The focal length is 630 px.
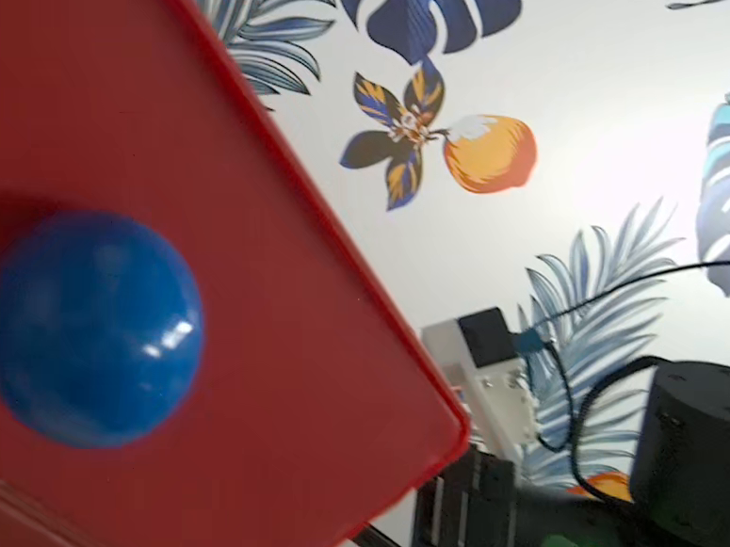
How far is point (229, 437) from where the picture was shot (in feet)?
0.403

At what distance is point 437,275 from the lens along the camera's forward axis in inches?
24.91

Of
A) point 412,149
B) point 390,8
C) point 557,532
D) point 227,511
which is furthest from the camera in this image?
point 412,149

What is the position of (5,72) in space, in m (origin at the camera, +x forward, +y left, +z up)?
(0.072, 0.046, 0.024)

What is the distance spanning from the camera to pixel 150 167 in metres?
0.088

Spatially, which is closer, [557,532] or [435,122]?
[557,532]

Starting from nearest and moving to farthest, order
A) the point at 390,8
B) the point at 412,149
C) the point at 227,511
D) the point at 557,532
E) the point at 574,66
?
the point at 227,511
the point at 557,532
the point at 390,8
the point at 412,149
the point at 574,66

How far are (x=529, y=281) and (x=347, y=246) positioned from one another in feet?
1.895

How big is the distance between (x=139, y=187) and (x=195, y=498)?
0.067m

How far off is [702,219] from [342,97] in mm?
387

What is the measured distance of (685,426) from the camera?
0.375 meters

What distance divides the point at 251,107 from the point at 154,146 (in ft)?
0.051

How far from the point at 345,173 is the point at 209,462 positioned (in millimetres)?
469

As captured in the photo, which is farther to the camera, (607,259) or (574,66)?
(607,259)

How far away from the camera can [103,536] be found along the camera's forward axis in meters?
0.120

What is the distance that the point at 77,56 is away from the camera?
2.98 inches

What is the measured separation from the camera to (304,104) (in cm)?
55.0

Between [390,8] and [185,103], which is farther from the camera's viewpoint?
[390,8]

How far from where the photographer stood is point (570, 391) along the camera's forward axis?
0.716 m

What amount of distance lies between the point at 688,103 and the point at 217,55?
685 millimetres

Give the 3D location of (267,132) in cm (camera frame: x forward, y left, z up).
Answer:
(9.5, 1.5, 2.0)

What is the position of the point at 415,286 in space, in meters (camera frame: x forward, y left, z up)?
(0.628, -0.039, -0.010)

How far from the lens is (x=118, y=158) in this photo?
0.279 ft
